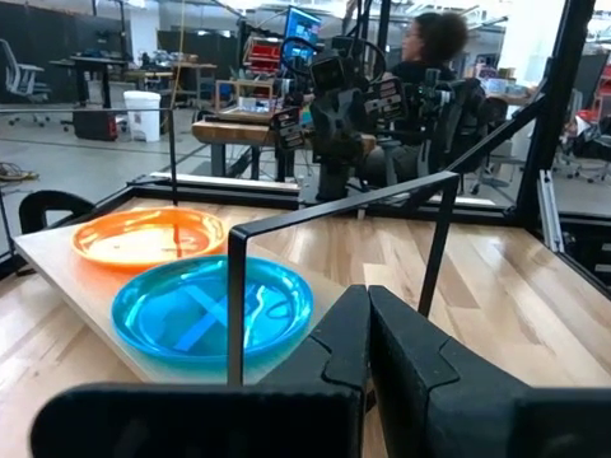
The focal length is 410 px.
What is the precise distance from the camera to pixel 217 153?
192.0cm

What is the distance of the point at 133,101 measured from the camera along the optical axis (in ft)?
15.72

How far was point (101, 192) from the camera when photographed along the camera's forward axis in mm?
3244

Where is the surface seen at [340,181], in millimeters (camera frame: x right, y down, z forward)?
(64, -85, 738)

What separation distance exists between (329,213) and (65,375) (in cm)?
27.5

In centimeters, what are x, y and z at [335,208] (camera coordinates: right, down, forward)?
(1.7, -1.1, 22.3)

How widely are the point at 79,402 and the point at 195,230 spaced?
49.0cm

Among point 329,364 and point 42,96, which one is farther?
point 42,96

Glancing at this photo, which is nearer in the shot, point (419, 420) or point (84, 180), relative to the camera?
point (419, 420)

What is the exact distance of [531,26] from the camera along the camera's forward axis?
162.42 inches

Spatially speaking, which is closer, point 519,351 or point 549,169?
point 519,351

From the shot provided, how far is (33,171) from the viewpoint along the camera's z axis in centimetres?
366.4

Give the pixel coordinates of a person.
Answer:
[413, 73]

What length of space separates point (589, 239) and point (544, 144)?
22.4 cm

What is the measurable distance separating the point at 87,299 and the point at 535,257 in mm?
598

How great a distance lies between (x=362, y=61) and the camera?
619 millimetres

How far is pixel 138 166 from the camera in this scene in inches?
160.20

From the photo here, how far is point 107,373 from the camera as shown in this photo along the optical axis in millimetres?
350
